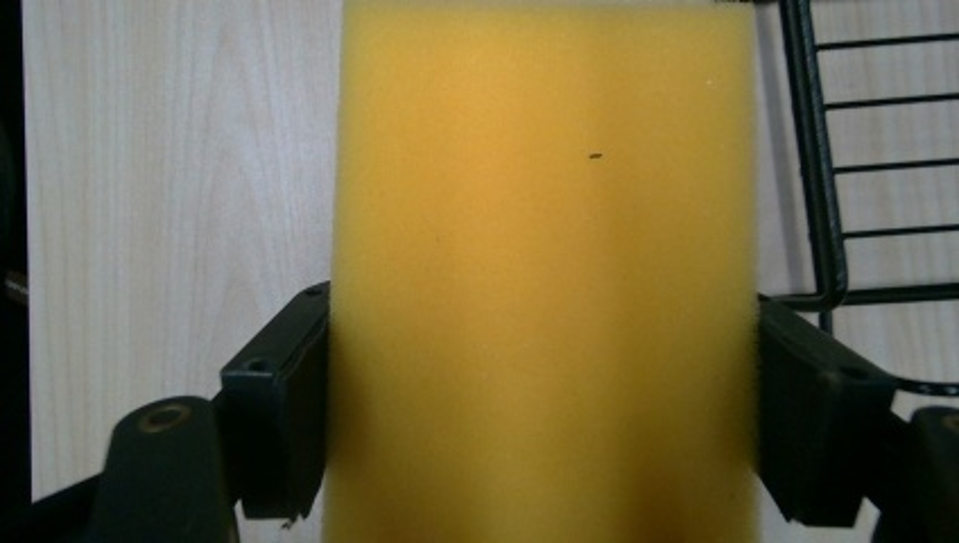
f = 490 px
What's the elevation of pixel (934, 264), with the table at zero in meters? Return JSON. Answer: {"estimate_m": 0.000}
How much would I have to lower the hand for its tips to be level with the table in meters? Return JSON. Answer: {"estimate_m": 0.051}
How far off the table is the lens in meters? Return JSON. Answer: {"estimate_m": 0.164}
